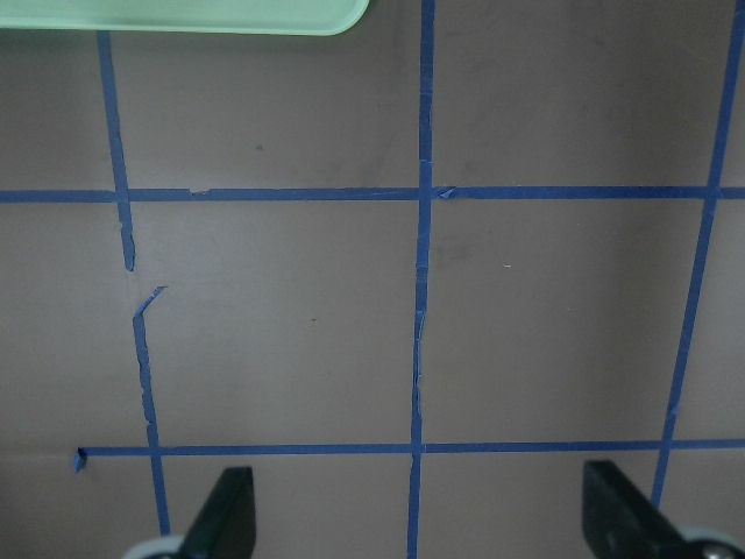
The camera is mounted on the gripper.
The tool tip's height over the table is 0.302 m.
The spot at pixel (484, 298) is 0.000 m above the table.
